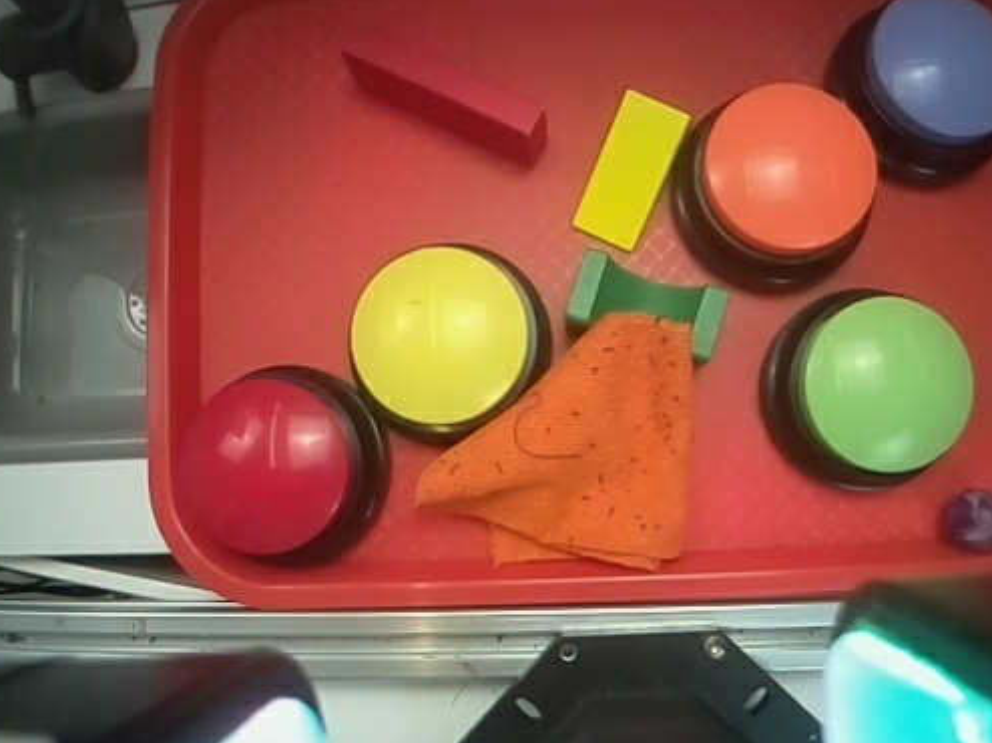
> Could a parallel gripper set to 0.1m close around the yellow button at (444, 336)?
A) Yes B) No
A)
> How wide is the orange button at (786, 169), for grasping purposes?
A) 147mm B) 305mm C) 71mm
C)
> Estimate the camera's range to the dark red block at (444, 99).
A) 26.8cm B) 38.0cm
A)
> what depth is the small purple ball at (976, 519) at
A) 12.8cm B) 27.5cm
B)
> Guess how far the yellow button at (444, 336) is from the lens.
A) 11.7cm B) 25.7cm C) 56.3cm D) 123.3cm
B)
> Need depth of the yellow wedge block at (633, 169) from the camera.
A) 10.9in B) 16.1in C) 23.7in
A)
